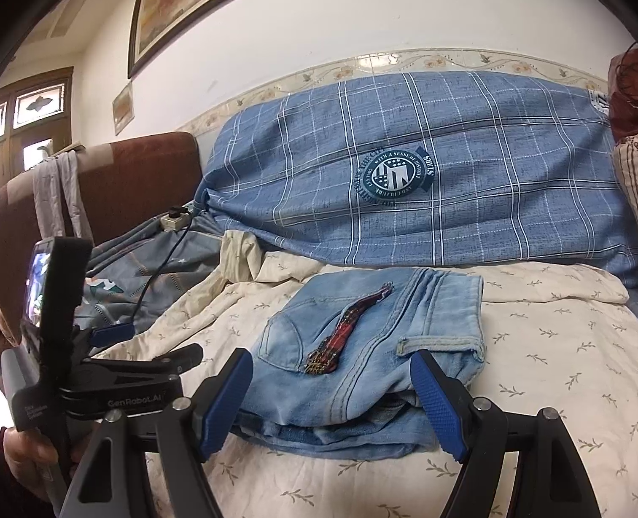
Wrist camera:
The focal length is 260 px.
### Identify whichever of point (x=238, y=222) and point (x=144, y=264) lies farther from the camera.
point (x=238, y=222)

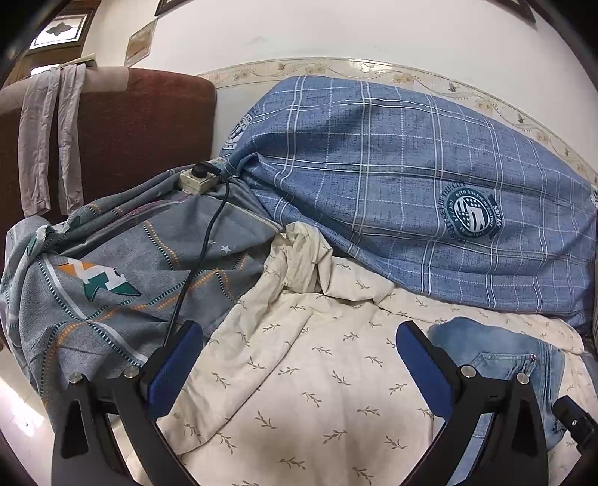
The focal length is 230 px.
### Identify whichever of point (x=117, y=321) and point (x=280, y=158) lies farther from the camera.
point (x=280, y=158)

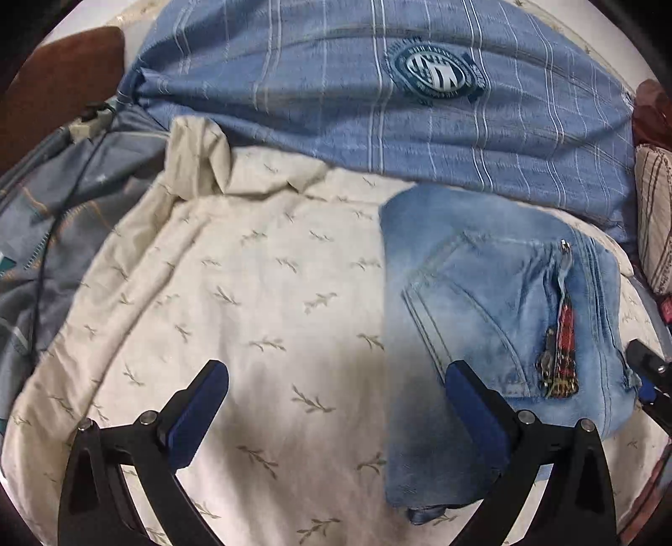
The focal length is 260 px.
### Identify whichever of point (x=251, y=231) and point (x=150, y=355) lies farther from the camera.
point (x=251, y=231)

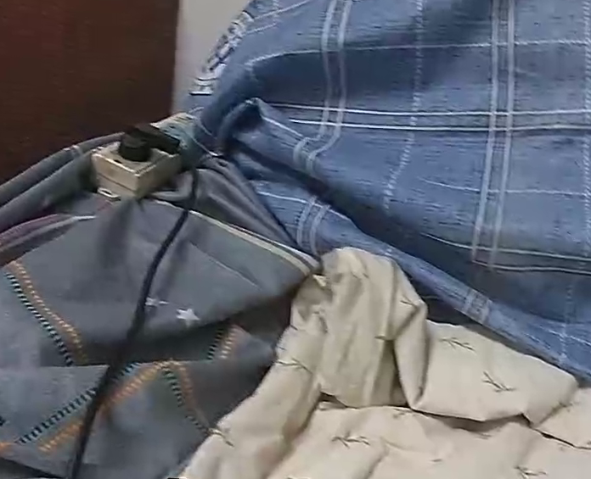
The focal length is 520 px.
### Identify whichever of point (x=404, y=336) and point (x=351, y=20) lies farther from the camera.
point (x=351, y=20)

